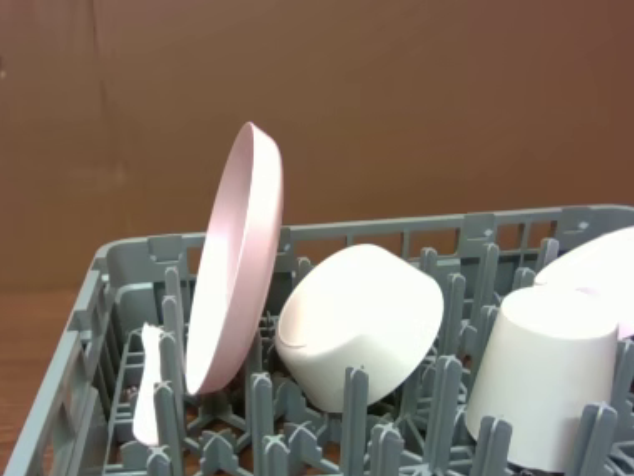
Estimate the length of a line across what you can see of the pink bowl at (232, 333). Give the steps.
True size ~ 15.3 cm
Opposite edges: (207, 391), (266, 134)
Apparent size = sqrt((266 - 207)**2 + (391 - 134)**2) = 264 px
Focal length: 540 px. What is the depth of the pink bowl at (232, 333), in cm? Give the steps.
Distance from the camera = focal length * true size / apparent size = 540 * 15.3 / 264 = 31.3 cm
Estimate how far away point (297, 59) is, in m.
0.531
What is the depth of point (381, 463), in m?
0.244
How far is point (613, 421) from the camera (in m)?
0.249
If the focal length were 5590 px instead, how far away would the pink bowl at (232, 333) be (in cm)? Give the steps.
Distance from the camera = focal length * true size / apparent size = 5590 * 15.3 / 264 = 324.0 cm
